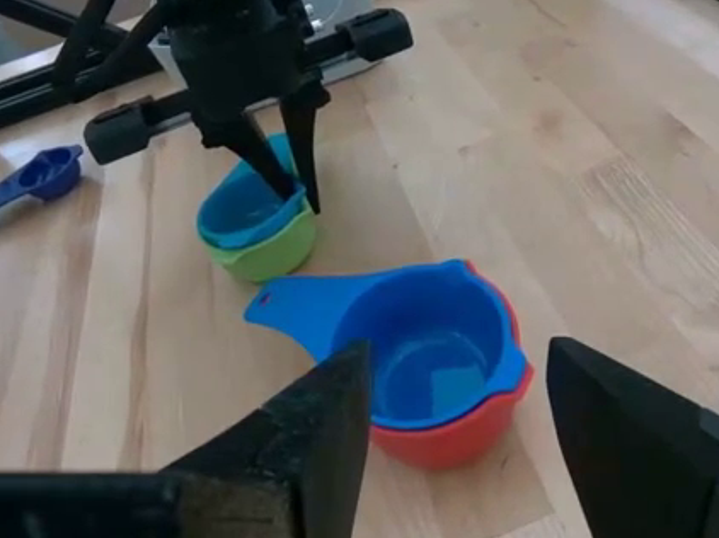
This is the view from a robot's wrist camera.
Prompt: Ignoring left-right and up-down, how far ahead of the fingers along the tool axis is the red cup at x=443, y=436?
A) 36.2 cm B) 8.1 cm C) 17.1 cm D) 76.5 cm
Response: B)

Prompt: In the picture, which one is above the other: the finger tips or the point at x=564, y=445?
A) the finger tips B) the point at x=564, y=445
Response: A)

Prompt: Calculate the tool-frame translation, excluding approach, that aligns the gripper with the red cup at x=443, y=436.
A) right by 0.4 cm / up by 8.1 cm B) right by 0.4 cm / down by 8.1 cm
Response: B)

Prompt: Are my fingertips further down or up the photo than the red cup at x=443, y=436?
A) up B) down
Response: A)

